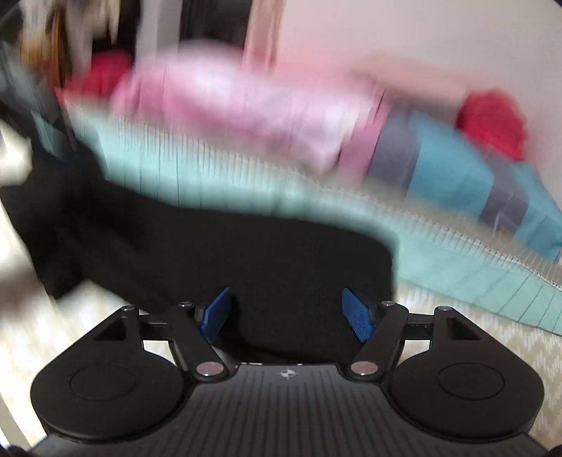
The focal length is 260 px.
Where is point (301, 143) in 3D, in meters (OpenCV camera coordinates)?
(0.041, -0.252, 0.744)

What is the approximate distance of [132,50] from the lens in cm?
146.1

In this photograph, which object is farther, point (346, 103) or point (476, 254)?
point (346, 103)

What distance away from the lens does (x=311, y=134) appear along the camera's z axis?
72.1 cm

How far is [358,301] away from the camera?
0.11 metres

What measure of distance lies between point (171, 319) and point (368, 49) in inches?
54.30

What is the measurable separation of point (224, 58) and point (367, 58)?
685 mm

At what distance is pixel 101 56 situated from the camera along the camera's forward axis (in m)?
1.35

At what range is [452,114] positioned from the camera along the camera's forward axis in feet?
2.53

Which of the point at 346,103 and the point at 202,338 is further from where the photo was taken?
the point at 346,103

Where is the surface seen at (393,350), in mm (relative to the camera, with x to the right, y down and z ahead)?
(30, 34, 64)

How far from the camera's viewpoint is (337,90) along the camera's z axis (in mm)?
925

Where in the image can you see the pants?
[218, 253]

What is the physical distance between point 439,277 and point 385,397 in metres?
0.22

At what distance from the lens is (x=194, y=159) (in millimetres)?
310

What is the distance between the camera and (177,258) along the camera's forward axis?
185 mm

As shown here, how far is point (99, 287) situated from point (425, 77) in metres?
1.14

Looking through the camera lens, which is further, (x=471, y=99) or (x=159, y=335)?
(x=471, y=99)

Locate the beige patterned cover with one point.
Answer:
(503,329)
